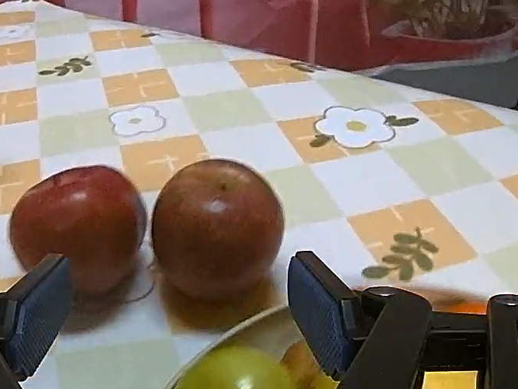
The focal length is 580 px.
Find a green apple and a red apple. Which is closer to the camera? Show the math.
Green apple: at (235, 382), depth ≈ 17.7 cm
Red apple: at (84, 214), depth ≈ 24.7 cm
Compare the depths: 17.7 < 24.7
Closer to the camera: green apple
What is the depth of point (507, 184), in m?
0.322
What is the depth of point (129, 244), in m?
0.259
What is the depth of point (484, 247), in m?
0.279
